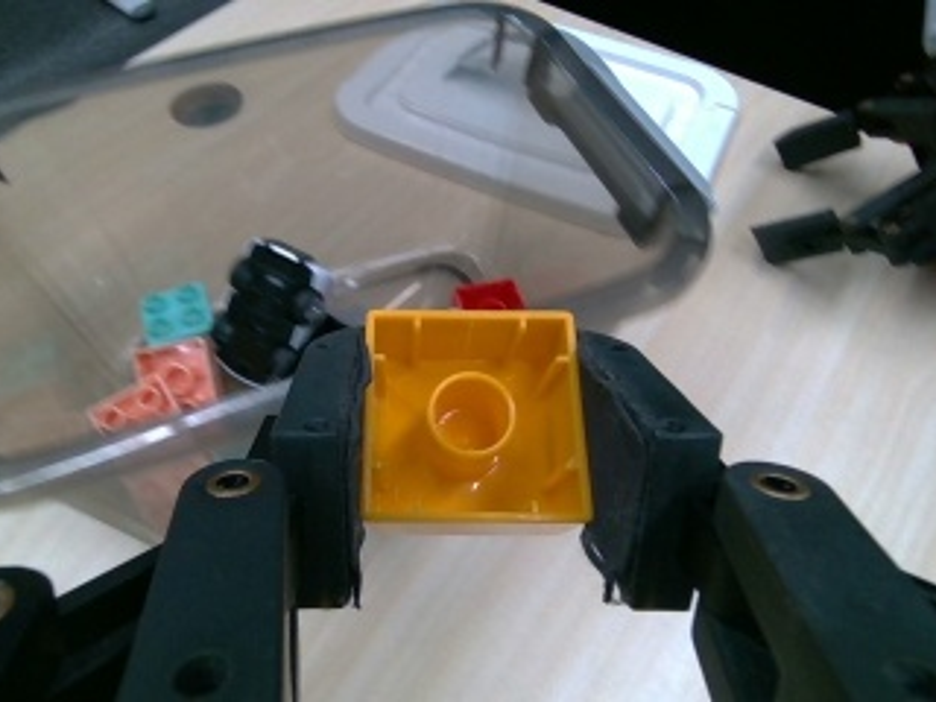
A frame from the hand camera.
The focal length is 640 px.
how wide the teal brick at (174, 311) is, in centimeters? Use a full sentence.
Side to side, the width of the teal brick at (174, 311) is about 3 centimeters.
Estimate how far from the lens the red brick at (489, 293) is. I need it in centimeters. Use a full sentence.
The red brick at (489, 293) has a depth from the camera of 31 centimeters.
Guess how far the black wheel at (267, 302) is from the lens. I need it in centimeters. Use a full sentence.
The depth of the black wheel at (267, 302) is 29 centimeters.
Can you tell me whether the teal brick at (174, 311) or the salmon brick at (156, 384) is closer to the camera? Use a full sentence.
Comparing the teal brick at (174, 311) with the salmon brick at (156, 384), the nearer to the camera is the salmon brick.
